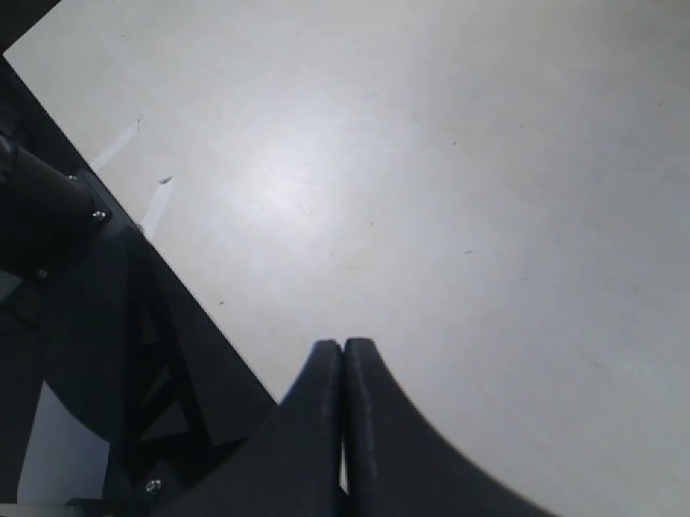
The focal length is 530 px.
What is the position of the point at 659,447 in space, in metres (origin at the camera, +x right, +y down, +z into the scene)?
(0.162, 0.109, 0.275)

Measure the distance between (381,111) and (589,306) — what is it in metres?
0.235

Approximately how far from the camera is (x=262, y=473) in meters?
0.068

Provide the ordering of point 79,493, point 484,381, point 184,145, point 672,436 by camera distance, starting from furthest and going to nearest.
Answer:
1. point 184,145
2. point 79,493
3. point 484,381
4. point 672,436

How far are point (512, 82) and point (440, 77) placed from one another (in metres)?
0.061

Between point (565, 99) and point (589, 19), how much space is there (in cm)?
8.0

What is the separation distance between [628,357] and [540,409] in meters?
0.056

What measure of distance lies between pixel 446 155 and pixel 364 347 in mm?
321

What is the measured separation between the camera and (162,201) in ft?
1.682

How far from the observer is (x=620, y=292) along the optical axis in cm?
31.7

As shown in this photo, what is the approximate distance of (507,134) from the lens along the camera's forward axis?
40.0cm

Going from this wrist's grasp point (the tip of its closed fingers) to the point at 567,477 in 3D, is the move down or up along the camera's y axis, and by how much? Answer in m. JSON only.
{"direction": "down", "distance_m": 0.096}

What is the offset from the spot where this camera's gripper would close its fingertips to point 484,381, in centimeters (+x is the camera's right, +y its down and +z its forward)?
(8.6, 5.6, 20.3)

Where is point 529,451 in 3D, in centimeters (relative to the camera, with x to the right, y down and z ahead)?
(10.3, 11.9, 29.6)

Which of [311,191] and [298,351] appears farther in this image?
[311,191]

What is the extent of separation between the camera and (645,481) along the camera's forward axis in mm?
270

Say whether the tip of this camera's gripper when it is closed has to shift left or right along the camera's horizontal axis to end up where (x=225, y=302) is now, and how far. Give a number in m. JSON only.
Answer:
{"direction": "left", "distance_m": 0.094}

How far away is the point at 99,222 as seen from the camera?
19.49 inches

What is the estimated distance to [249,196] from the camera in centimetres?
47.2

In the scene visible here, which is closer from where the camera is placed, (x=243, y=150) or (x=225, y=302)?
(x=225, y=302)

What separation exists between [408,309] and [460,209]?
8.3 centimetres

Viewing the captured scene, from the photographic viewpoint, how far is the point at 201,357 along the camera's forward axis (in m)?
0.459

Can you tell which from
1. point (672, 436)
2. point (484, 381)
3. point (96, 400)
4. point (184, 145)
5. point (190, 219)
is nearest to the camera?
point (672, 436)

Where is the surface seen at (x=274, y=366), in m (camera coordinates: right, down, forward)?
(-0.050, 0.094, 0.383)

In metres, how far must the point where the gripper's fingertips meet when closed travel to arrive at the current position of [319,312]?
0.270

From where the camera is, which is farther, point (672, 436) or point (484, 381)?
point (484, 381)

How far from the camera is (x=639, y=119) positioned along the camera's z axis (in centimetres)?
36.4
